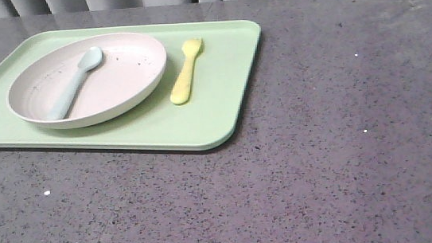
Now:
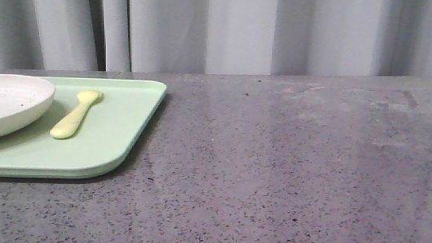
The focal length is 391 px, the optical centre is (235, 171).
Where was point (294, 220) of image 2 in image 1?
[383, 194]
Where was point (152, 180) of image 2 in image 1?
[258, 149]
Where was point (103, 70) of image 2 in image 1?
[196, 1]
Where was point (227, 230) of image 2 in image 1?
[324, 204]
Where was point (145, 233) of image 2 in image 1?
[260, 206]
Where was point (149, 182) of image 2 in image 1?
[256, 151]
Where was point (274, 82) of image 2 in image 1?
[369, 1]
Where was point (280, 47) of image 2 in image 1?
out of view
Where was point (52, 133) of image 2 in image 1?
[172, 100]
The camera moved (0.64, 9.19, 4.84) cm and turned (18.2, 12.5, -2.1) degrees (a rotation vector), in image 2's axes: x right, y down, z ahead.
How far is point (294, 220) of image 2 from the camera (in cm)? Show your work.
Match in image 1: (383, 194)
Lens distortion: small
Corrected for the turn = (383, 194) rotated by (-18.2, -12.5, 2.1) degrees = (295, 325)
Parallax in y = 325 − 220 = 105 px
Pixels from centre = 325 − 171 = 154 px
Depth = (focal length × move down − pixels from centre × move ahead) / parallax = (391 × 9.19 − 154 × 4.84) / 105 = (3593.29 − 745.36) / 105 = 2847.93 / 105 = 27.1 cm
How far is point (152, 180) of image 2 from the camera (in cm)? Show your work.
Match in image 1: (258, 149)
Lens distortion: small
Corrected for the turn = (258, 149) rotated by (-18.2, -12.5, 2.1) degrees = (169, 276)
Parallax in y = 276 − 180 = 96 px
Pixels from centre = 276 − 171 = 105 px
Depth = (focal length × move down − pixels from centre × move ahead) / parallax = (391 × 9.19 − 105 × 4.84) / 96 = (3593.29 − 508.2) / 96 = 3085.09 / 96 = 32.1 cm
